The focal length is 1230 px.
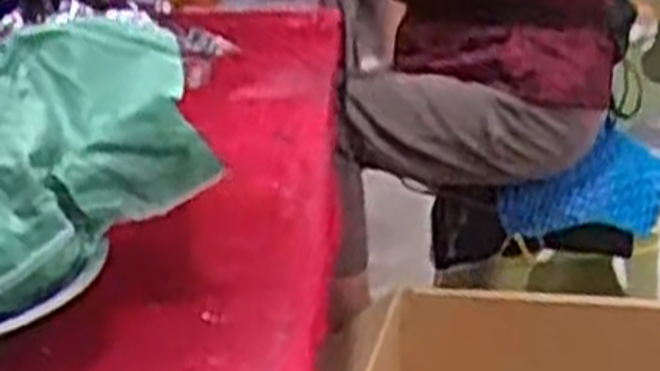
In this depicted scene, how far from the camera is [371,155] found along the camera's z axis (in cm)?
145.4

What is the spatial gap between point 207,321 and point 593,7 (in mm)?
694

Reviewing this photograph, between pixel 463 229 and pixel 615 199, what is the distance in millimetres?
196

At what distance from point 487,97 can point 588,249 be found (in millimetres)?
293

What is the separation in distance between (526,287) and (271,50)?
445mm

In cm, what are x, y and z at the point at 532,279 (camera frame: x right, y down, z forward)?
(26.5, 12.3, 159.0)

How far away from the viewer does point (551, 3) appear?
138.8 cm

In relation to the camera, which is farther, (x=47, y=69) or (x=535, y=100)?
(x=535, y=100)

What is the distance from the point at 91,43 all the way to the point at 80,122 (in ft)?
0.26

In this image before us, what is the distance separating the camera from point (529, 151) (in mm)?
1462

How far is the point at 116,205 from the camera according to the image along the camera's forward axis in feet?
2.72

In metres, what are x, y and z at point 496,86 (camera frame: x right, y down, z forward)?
(0.194, -0.115, 1.423)

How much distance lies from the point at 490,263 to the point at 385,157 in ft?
0.66

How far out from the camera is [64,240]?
2.552 feet

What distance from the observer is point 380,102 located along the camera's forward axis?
1.44 metres

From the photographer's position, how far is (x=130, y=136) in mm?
814

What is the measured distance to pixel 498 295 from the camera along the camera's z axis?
1.50 meters

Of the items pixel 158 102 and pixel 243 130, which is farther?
pixel 243 130

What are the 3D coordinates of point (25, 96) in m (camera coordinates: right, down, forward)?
(-0.211, -0.062, 0.878)

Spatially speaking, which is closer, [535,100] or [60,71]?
[60,71]

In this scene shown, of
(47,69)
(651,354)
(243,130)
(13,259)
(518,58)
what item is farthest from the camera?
(651,354)

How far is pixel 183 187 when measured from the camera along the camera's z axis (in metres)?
0.84

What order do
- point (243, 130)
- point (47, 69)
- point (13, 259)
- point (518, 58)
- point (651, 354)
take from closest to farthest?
point (13, 259)
point (47, 69)
point (243, 130)
point (518, 58)
point (651, 354)
